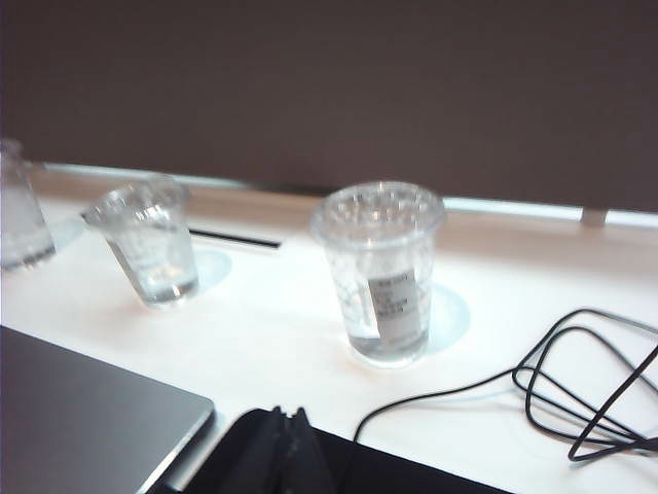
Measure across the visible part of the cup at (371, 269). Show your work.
True size ≈ 13.8 cm
Edge pixels: (359, 356), (383, 183)
Size in the image = √((383 - 359)² + (356 - 183)²) = 175 px
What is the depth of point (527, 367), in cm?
34.1
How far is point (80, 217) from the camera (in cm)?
72.0
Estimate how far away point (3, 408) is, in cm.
35.3
